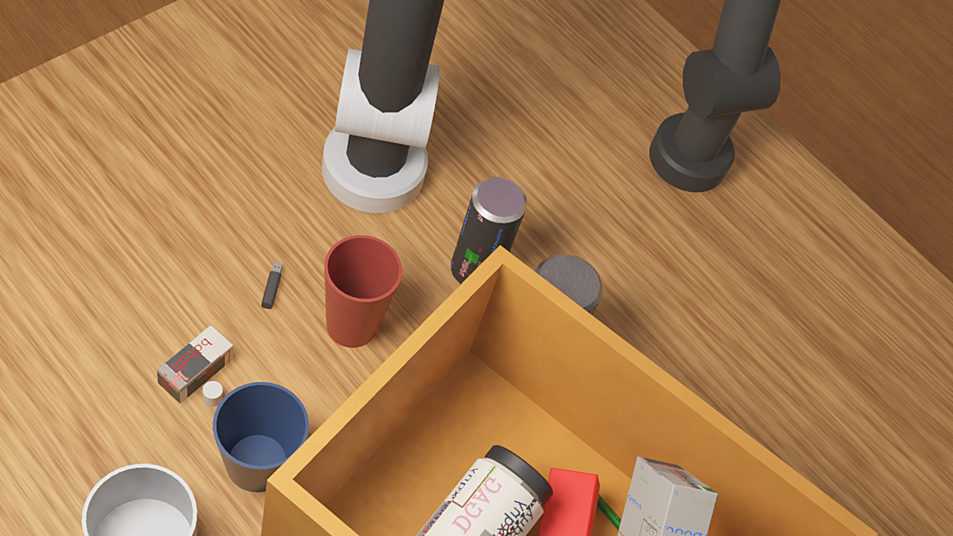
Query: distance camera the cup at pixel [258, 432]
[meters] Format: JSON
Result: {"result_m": 1.17}
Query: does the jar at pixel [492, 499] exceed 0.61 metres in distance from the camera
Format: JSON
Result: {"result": true}
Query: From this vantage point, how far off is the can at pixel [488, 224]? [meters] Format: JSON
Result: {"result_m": 1.20}
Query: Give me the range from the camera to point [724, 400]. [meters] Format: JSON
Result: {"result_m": 1.29}
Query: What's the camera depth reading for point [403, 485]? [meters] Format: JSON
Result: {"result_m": 1.17}
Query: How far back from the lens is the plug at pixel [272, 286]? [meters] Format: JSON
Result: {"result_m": 1.25}
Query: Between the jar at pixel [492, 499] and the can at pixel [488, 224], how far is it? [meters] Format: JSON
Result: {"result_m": 0.26}
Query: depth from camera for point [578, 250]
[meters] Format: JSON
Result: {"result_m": 1.35}
